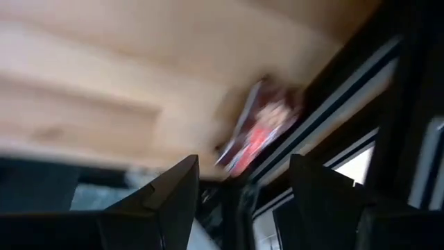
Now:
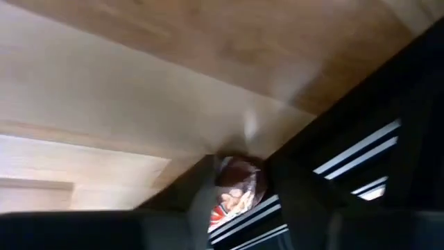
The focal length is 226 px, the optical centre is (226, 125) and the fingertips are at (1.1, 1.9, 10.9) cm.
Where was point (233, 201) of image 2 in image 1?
[272, 119]
